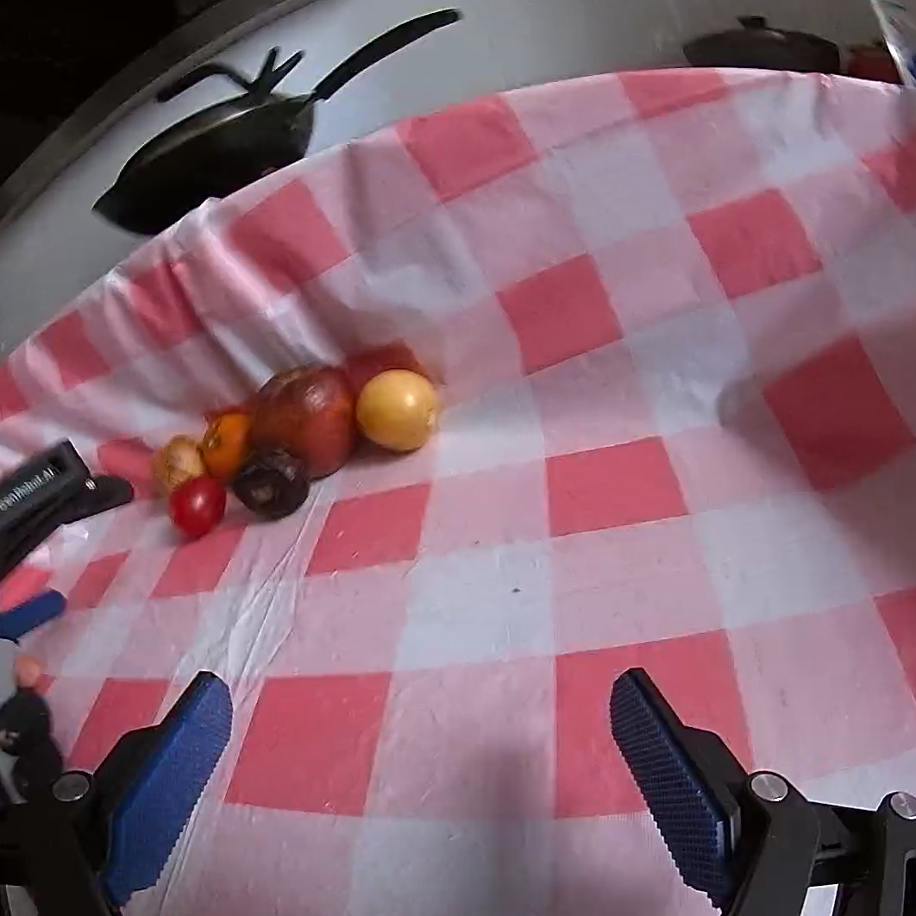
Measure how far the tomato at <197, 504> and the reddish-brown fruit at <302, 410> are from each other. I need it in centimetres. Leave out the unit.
8.8
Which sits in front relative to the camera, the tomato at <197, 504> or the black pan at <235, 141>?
tomato
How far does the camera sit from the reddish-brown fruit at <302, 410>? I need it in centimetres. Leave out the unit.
27.2
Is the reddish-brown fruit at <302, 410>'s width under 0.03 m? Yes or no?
No.
